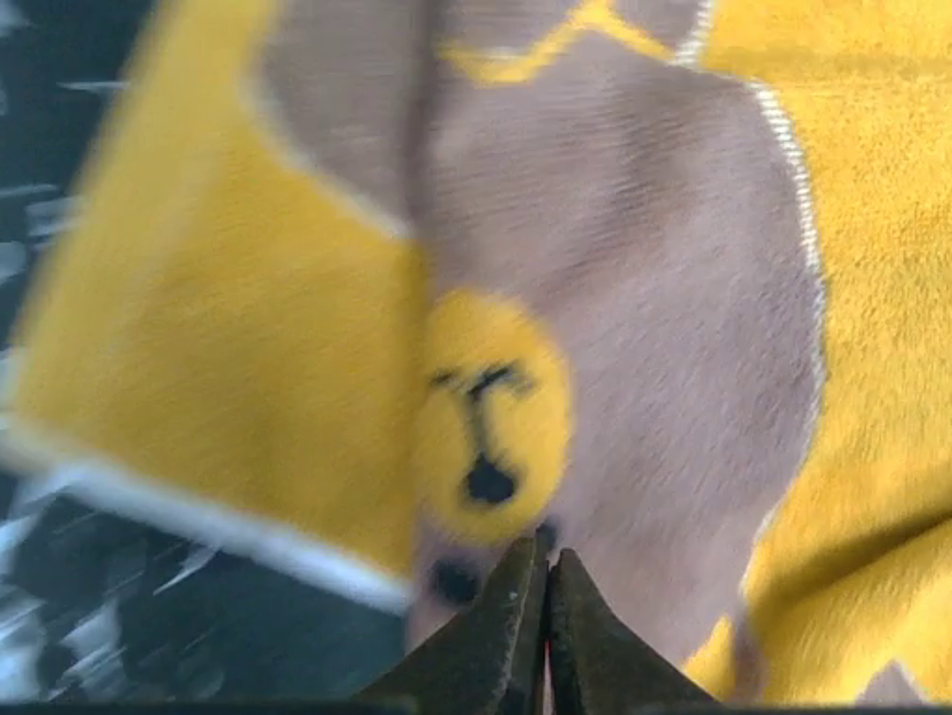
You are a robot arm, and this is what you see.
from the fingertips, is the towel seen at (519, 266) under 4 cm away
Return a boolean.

False

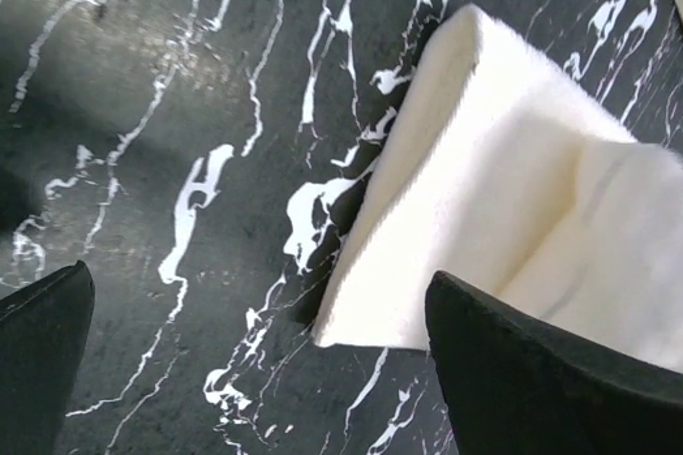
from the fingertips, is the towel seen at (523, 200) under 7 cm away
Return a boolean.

False

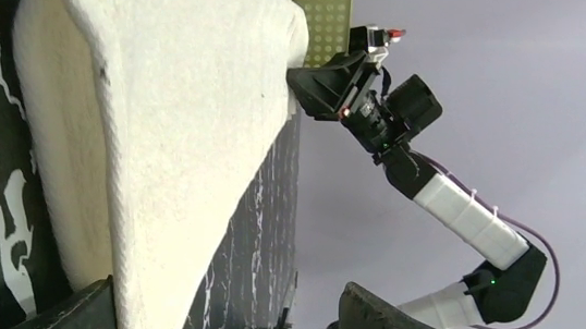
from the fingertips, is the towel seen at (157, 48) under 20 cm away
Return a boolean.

True

